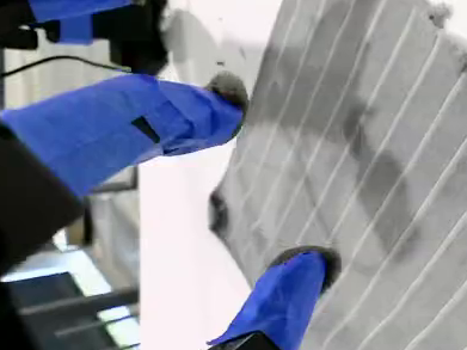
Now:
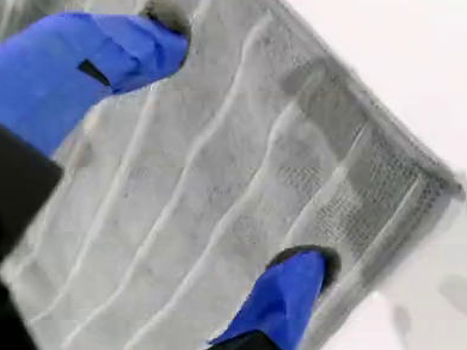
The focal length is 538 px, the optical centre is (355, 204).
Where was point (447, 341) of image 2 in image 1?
out of view
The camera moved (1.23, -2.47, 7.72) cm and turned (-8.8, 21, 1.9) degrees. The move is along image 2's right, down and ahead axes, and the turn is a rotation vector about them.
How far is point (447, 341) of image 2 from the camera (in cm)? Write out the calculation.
Same point in image 1: out of view, so can't triangulate
Estimated depth ≈ 18.9 cm
